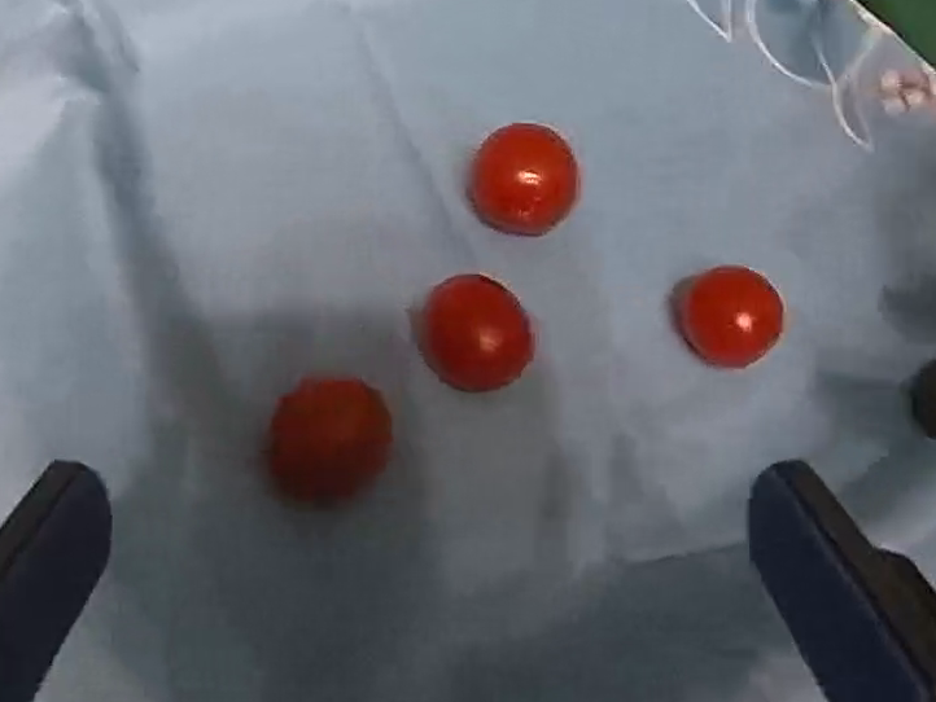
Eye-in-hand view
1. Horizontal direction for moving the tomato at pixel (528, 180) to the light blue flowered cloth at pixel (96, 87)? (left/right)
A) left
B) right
A) left
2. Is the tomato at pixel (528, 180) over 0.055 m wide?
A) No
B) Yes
A) No
